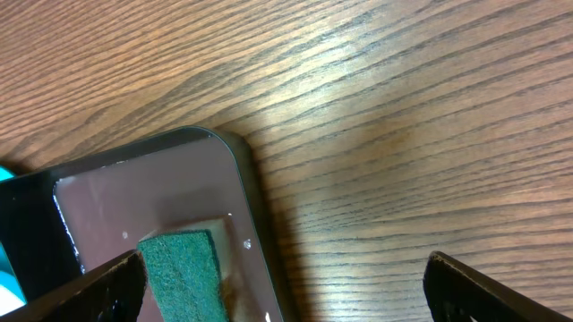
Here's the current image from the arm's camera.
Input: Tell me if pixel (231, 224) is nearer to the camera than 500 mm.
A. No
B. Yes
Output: B
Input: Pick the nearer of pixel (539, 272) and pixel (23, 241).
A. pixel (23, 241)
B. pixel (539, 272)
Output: B
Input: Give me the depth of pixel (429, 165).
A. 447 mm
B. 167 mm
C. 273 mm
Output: B
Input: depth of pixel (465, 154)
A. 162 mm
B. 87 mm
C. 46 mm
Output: A
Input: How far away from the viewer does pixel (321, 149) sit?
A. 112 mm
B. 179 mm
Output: B
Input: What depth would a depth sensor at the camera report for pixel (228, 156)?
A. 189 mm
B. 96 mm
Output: A
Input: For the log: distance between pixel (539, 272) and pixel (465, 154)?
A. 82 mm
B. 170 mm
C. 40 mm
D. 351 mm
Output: A
